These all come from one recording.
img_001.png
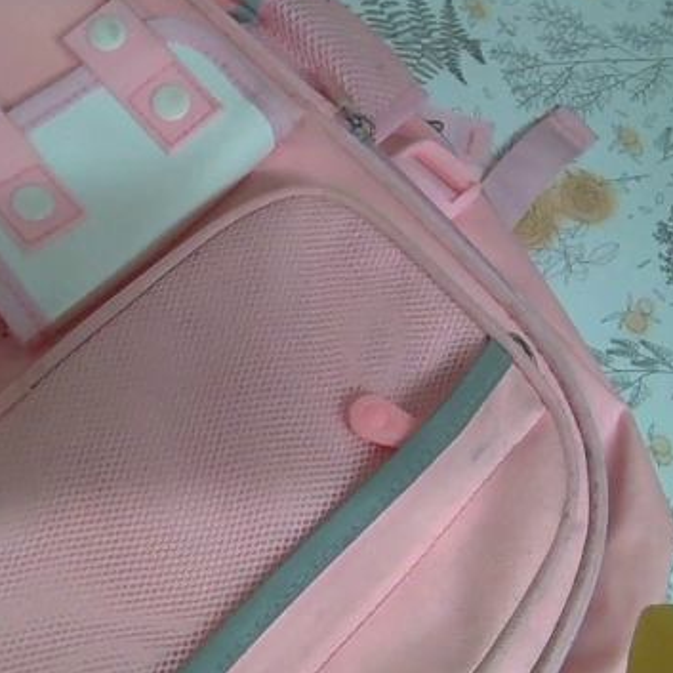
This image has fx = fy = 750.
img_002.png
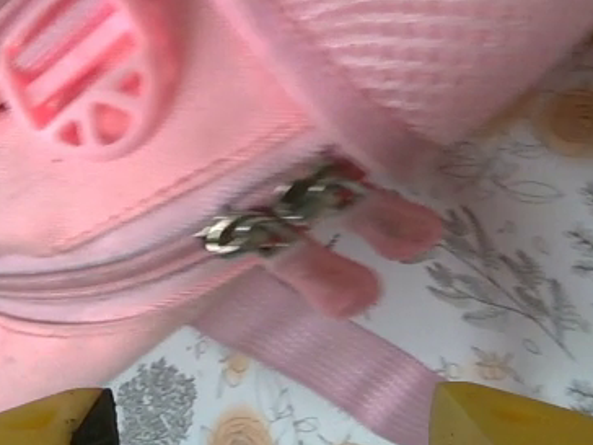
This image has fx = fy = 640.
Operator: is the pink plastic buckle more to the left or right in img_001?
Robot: left
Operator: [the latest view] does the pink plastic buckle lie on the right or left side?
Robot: left
